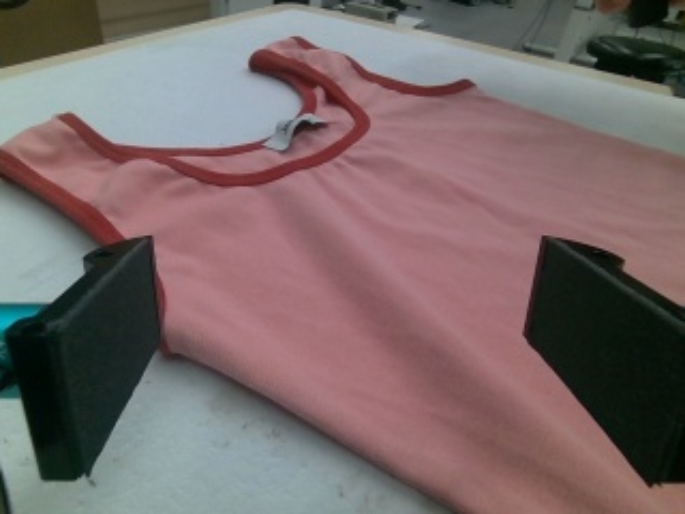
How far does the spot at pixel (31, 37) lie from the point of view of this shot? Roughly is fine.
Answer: around 169 cm
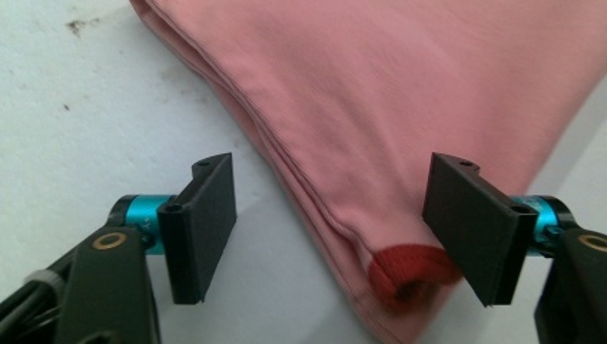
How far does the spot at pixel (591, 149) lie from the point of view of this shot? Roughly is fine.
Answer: around 14 cm
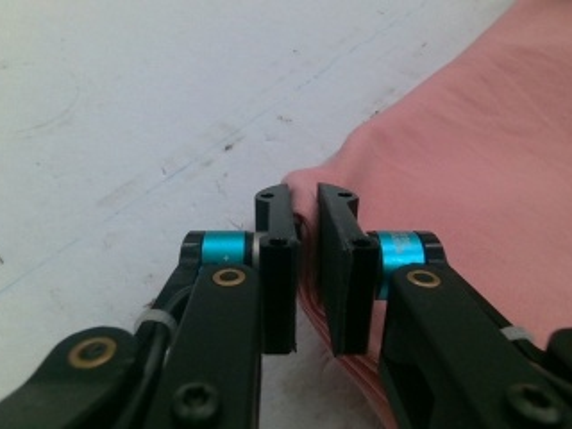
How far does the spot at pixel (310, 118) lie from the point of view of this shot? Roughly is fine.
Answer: around 19 cm
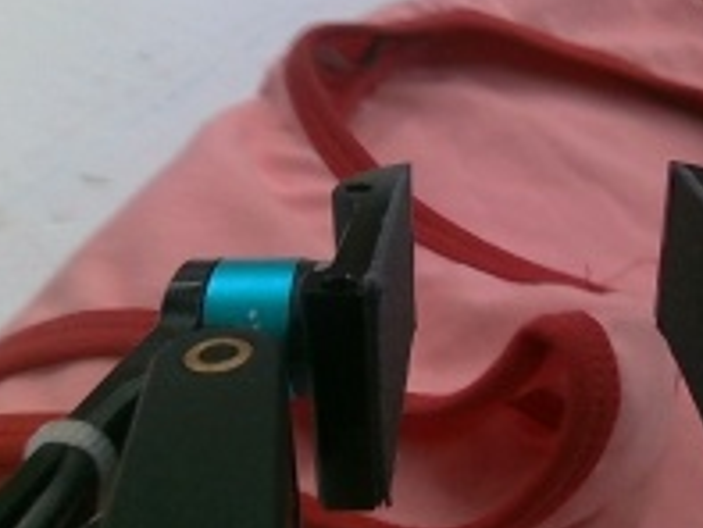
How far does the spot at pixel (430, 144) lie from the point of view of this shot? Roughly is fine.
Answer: around 22 cm
